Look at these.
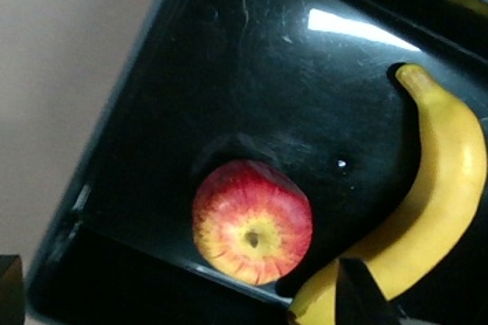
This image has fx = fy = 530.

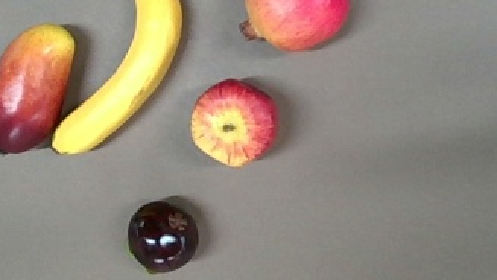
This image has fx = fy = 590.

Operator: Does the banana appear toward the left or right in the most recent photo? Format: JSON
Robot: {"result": "left"}
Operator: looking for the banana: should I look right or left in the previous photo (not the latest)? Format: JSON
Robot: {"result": "right"}
